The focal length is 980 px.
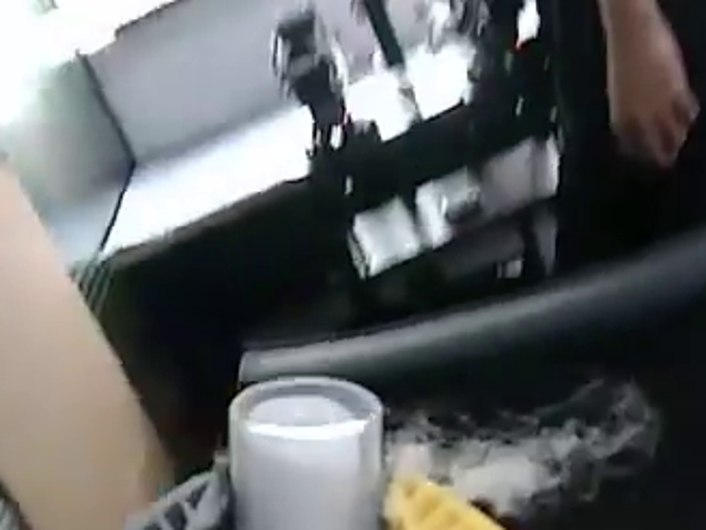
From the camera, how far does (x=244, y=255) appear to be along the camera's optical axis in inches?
66.88

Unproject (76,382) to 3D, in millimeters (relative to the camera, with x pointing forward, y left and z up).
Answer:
(1263, 362, -153)

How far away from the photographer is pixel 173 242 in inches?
65.74

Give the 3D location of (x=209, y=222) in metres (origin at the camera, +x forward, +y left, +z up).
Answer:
(1.664, 0.245, 0.072)

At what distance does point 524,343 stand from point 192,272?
117.6cm

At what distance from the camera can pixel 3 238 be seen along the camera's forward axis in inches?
46.88

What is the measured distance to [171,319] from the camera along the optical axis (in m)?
1.731

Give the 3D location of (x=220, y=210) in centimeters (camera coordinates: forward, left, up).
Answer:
(167.8, 22.8, 9.5)

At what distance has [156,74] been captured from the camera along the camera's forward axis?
7.124 ft

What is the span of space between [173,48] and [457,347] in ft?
5.616

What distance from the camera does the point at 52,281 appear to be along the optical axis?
1.271m

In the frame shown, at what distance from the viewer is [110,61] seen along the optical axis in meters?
2.156

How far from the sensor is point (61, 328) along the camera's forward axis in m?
1.261

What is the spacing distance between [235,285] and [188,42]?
702mm

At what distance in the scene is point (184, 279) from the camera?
1704 millimetres
